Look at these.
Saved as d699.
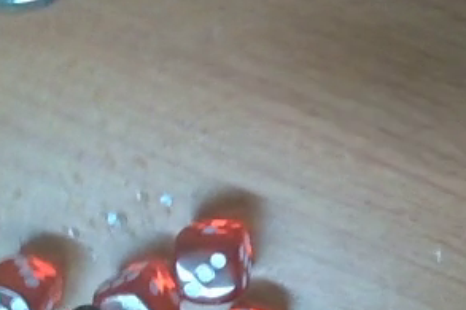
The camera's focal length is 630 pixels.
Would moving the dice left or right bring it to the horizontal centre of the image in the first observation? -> Right
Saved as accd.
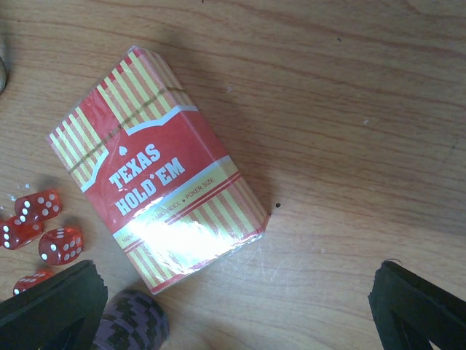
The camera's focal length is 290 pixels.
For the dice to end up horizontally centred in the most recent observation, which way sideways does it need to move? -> Right
